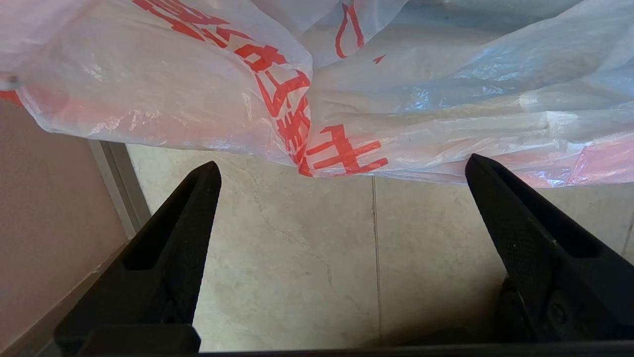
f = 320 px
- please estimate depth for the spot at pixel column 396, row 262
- Roughly 40.5 centimetres.
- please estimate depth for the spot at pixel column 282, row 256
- Roughly 41.1 centimetres.
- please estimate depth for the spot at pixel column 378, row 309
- Roughly 43.3 centimetres.
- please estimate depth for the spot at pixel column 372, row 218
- Roughly 38.4 centimetres.
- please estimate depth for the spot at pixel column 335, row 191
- Roughly 37.5 centimetres.
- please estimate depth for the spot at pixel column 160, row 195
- Roughly 41.1 centimetres.
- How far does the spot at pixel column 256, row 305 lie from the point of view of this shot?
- The camera is 44.1 centimetres from the spot at pixel column 256, row 305.
